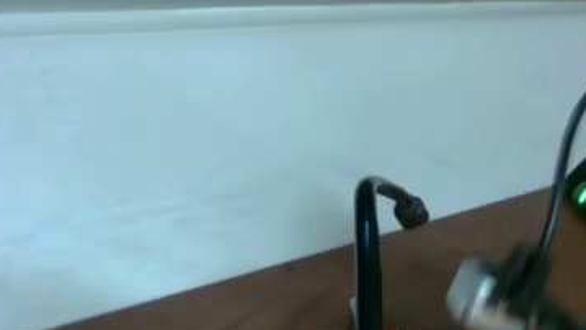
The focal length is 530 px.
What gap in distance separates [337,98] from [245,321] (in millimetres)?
301

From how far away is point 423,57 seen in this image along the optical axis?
663 mm

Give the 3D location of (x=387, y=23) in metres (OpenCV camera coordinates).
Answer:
(0.111, -0.164, 0.612)

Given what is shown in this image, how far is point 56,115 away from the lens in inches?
20.30

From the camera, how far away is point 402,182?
0.783 meters

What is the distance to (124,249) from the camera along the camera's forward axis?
0.633 meters

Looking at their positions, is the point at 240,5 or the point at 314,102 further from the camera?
the point at 314,102

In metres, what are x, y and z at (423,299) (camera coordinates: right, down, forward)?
(0.186, 0.191, 0.730)

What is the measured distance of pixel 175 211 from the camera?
24.93 inches

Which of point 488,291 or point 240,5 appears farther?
point 240,5

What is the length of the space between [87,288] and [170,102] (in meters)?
0.248

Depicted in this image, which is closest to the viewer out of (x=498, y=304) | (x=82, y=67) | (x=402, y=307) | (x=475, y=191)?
(x=498, y=304)

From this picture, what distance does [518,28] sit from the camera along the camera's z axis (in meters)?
0.708

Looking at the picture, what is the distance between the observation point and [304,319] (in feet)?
2.262

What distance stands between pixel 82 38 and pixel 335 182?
1.175 ft

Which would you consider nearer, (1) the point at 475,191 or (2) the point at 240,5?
(2) the point at 240,5

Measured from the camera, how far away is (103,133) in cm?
54.5

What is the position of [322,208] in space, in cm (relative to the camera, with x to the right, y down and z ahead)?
(4.3, 6.0, 74.0)

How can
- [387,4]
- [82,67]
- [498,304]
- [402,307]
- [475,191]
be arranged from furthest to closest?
[475,191] → [402,307] → [387,4] → [82,67] → [498,304]

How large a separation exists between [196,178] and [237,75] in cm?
13.0

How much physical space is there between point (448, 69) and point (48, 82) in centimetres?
46.7

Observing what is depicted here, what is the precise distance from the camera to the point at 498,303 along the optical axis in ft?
0.863

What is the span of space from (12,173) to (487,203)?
72.7 centimetres
